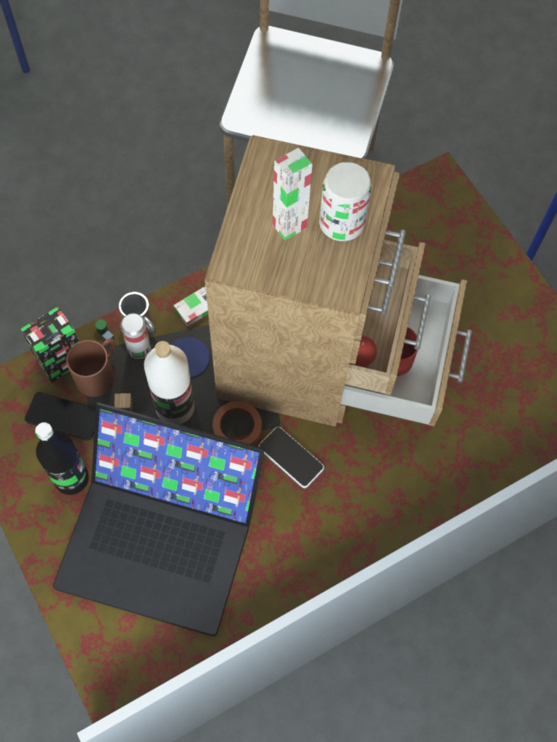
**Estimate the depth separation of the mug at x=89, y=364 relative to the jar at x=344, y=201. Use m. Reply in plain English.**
That's about 0.60 meters.

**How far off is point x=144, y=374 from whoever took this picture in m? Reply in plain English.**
The depth is 2.21 meters.

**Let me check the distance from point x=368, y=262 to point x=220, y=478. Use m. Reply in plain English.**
Roughly 0.58 meters in a straight line.

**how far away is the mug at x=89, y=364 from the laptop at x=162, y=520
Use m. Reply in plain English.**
Somewhere around 0.41 meters.

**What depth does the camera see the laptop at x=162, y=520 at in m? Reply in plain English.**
Depth: 2.07 meters.

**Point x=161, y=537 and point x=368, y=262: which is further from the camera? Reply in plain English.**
Point x=161, y=537 is further away.

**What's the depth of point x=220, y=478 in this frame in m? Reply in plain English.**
Around 2.01 meters.

